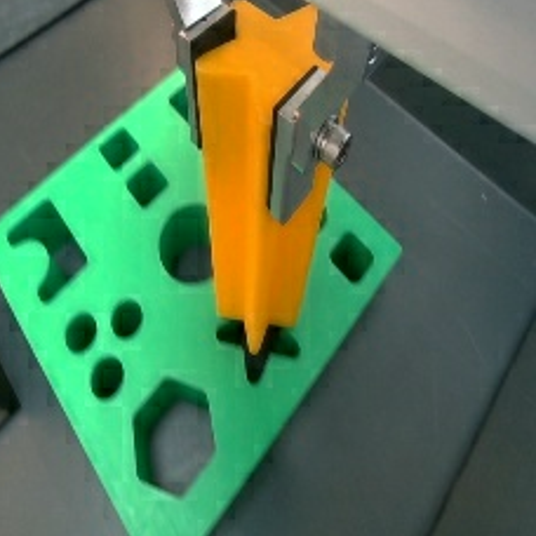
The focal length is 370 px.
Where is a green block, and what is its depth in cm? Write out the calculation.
Location: (132, 323)
Endpoints: (15, 204), (297, 404)
Span in pixels = √((297 − 15)² + (404 − 204)²) = 346 px
True span ≈ 24.4 cm
Depth = focal length × true span ÷ span in pixels = 370 × 24.4 ÷ 346 = 26.1 cm
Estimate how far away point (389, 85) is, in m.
0.398
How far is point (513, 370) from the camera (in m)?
0.279
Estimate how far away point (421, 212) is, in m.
0.347
